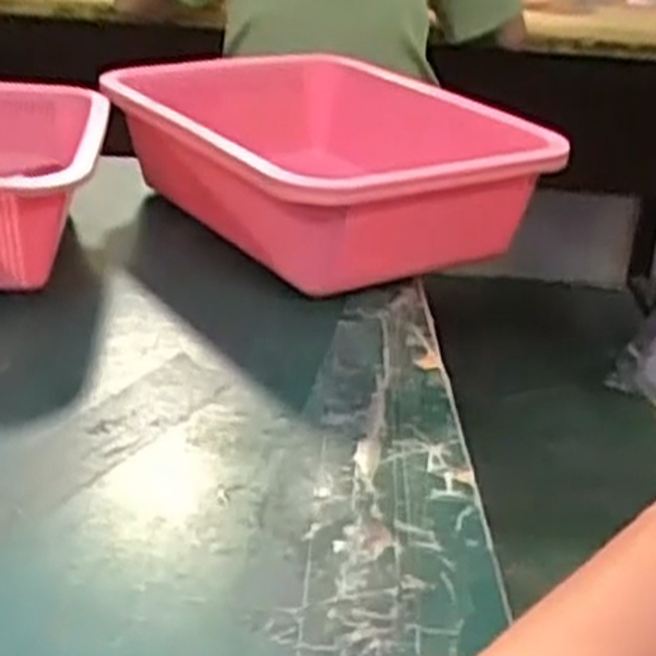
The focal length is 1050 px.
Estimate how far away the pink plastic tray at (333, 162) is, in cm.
72.5
